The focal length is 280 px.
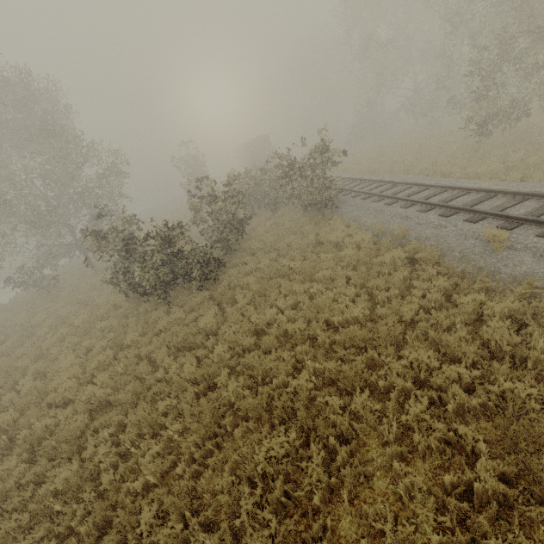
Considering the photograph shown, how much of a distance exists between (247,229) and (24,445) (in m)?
14.0

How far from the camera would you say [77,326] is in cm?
1354

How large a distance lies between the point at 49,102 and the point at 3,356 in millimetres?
14773

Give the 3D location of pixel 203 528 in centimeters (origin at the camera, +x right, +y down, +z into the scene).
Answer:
(-110, 411, 443)

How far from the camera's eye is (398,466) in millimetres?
4071

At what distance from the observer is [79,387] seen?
8.68 meters

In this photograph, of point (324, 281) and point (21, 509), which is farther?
point (324, 281)

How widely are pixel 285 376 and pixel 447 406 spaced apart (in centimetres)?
312

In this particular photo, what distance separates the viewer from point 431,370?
215 inches

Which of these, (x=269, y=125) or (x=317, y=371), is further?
(x=269, y=125)

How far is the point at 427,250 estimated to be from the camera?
7.83 meters

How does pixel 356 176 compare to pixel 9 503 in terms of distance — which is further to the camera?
pixel 356 176

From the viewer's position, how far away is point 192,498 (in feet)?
16.0

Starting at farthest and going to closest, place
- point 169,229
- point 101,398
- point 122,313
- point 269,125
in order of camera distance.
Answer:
1. point 269,125
2. point 122,313
3. point 169,229
4. point 101,398

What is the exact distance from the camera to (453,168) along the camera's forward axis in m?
14.2

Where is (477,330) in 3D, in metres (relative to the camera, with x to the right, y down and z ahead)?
(4.43, 1.25, 5.93)

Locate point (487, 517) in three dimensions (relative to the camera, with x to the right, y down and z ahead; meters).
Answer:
(2.59, 2.95, 3.31)

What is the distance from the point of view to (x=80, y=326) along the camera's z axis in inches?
520

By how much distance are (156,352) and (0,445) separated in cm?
441

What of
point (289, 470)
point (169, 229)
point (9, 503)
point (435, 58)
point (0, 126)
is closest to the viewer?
point (289, 470)

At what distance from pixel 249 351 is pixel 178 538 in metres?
4.10

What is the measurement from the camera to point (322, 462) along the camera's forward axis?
4.70 meters

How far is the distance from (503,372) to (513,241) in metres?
4.41
